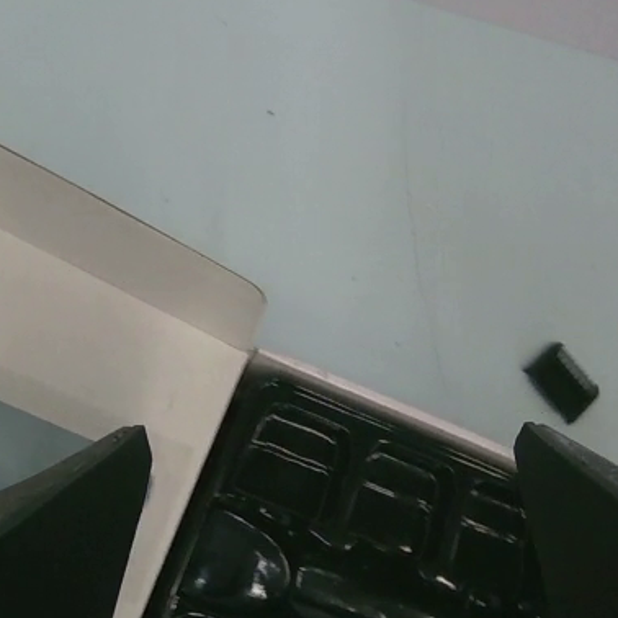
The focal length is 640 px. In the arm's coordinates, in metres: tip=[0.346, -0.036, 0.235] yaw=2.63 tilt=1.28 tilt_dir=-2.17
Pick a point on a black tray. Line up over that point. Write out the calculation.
Black tray: pixel (365, 561)
Going straight down, the gripper lands at: (226, 523)
Offset right in the image ≈ 0.073 m
Offset up in the image ≈ -0.015 m
Image right, in the arm's axes = (cos(yaw), sin(yaw)) = (cos(2.63), sin(2.63)) = (-0.872, 0.490)
Image up, in the arm's axes = (-sin(yaw), cos(yaw)) = (-0.490, -0.872)
Move = offset right * image right + offset up * image up = 0.073 * (-0.872, 0.490) + (-0.015) * (-0.490, -0.872) = (-0.056, 0.049) m
Goal = tip + move = (0.346, -0.036) + (-0.056, 0.049) = (0.290, 0.013) m
Length of the move = sqrt((-0.056)^2 + 0.049^2) = 0.074 m
Lined up before the move (within 0.02 m)? 0.074 >= 0.02, so no
